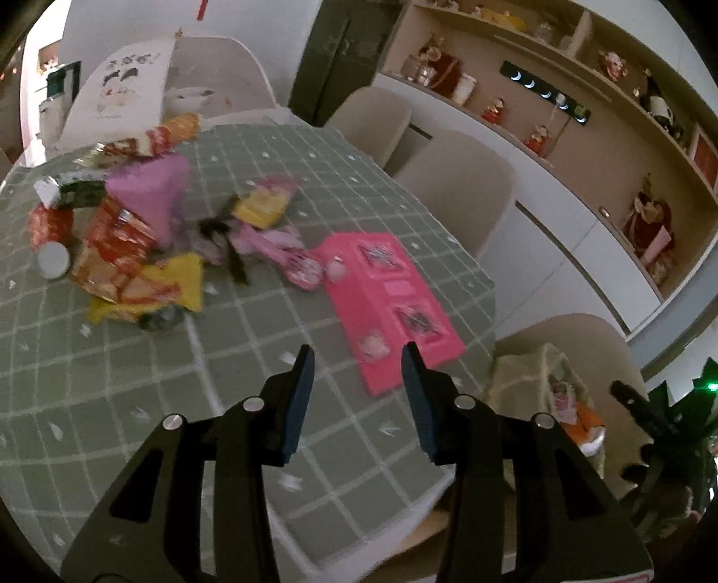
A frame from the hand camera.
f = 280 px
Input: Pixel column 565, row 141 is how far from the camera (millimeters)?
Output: I'd say 818 mm.
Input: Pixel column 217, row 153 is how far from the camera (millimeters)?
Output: I'd say 409 mm.
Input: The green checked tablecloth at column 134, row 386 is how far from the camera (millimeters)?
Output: I'd say 156 mm.
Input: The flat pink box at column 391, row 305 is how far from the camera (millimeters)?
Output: I'd say 258 mm.
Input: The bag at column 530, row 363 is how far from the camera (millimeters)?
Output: I'd say 263 mm.
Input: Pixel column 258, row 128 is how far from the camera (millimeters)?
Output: I'd say 531 mm.
